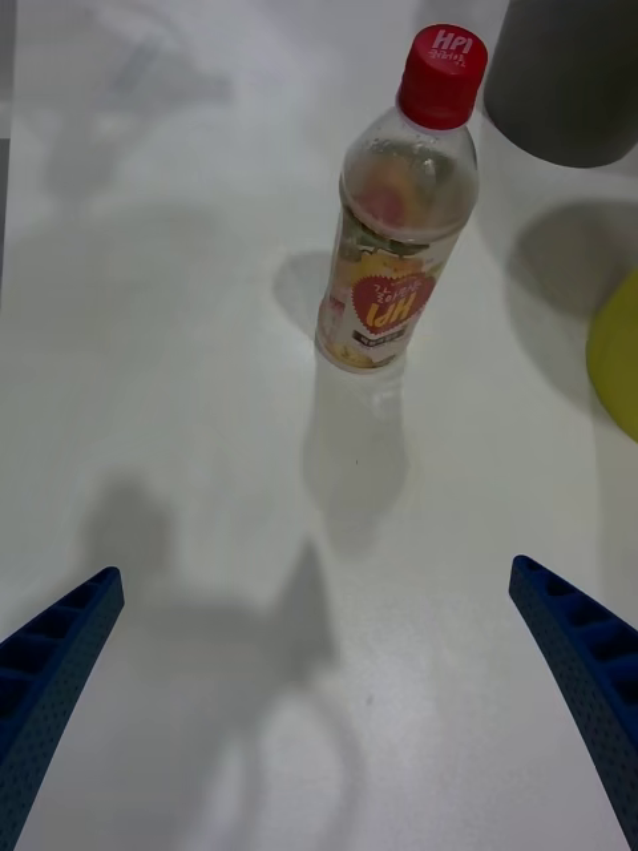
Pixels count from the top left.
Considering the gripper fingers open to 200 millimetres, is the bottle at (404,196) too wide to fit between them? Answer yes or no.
no
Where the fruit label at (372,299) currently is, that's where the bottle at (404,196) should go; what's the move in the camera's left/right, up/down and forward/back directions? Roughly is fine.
7 millimetres left, then 31 millimetres down, then 63 millimetres forward
